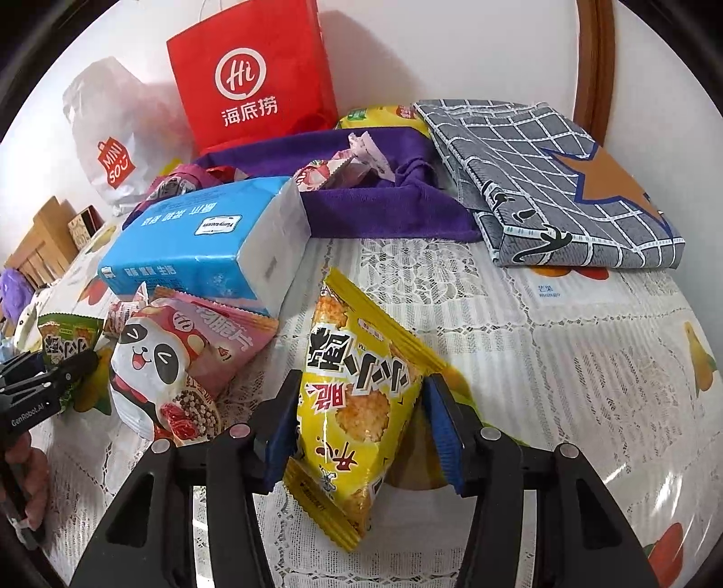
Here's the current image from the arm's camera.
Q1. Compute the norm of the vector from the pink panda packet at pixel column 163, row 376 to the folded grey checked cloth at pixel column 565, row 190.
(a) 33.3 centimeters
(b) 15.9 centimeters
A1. a

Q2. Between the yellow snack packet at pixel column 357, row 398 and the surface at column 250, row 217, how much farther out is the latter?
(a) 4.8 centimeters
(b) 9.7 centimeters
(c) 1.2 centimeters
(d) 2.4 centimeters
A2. a

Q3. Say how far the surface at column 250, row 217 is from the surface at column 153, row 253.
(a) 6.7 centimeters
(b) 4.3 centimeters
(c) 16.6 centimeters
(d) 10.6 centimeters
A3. a

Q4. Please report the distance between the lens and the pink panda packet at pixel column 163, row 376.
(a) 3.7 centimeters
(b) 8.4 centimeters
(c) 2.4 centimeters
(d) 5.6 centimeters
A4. b

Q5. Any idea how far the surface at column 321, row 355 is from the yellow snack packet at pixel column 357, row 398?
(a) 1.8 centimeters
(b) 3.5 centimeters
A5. a

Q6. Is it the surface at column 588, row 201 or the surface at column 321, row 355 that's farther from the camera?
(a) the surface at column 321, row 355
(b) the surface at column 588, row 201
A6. b

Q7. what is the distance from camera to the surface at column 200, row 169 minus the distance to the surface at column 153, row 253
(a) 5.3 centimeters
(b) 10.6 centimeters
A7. b

